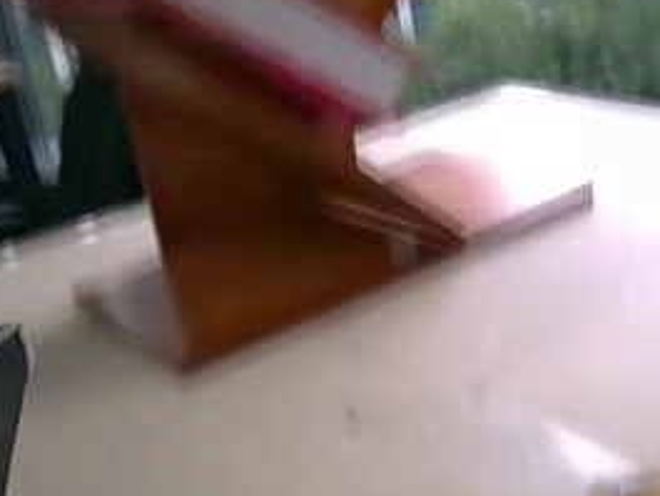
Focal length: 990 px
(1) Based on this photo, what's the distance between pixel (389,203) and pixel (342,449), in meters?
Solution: 0.210 m
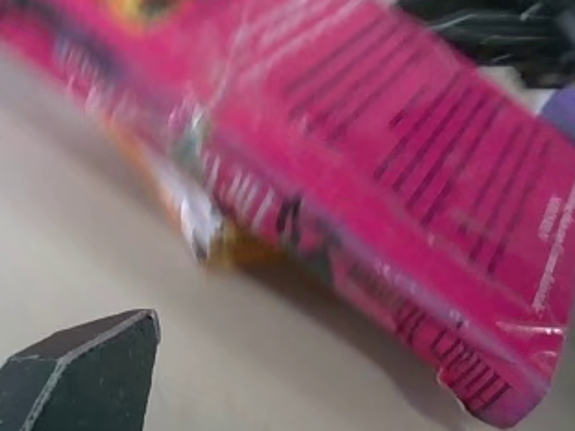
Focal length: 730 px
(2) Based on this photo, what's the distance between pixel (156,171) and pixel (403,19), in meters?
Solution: 0.146 m
